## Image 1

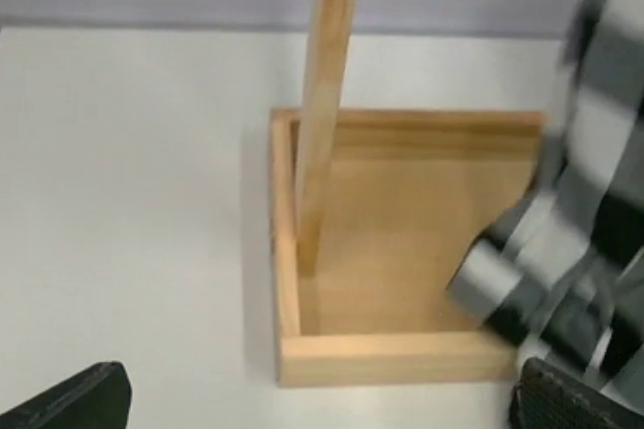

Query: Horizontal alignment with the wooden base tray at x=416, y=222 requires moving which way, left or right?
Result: Right.
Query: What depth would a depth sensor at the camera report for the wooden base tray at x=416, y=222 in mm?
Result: ~574mm.
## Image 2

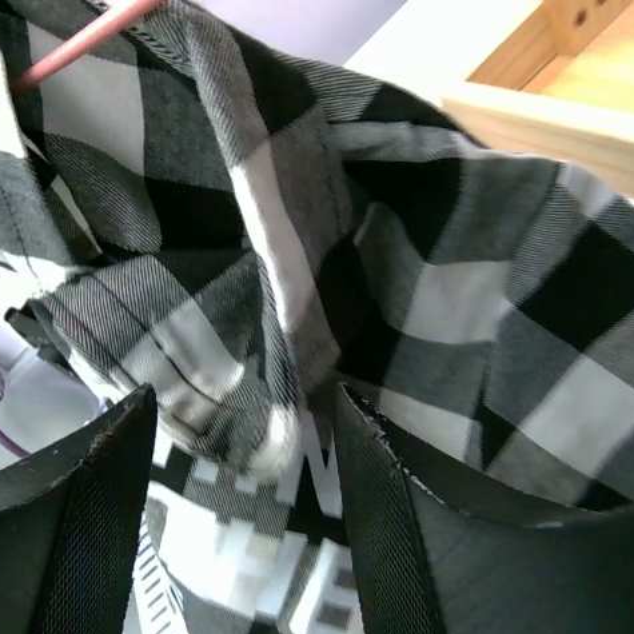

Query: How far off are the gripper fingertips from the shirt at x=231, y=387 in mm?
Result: ~11mm.
